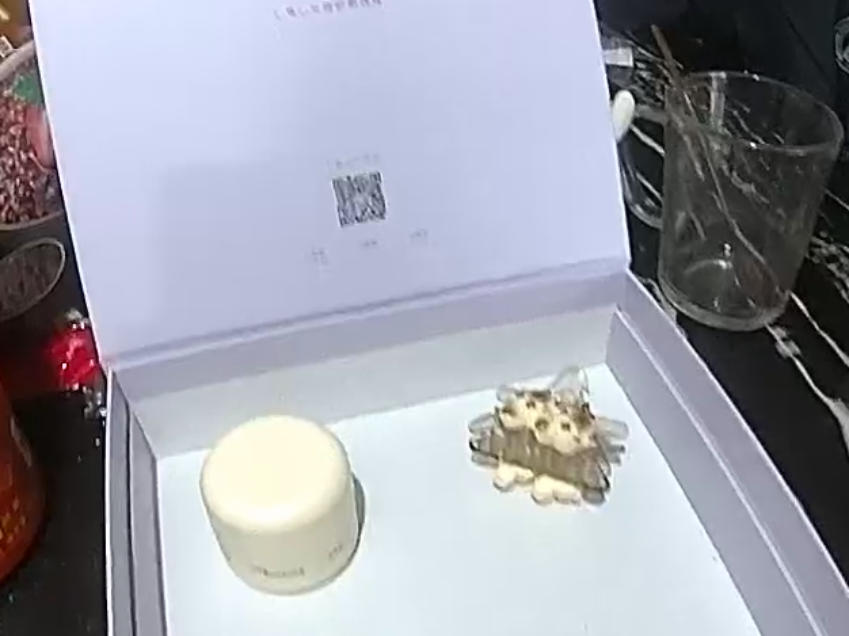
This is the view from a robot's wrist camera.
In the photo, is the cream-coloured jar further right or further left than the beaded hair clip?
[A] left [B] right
A
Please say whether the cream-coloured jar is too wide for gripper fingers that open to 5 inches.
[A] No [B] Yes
A
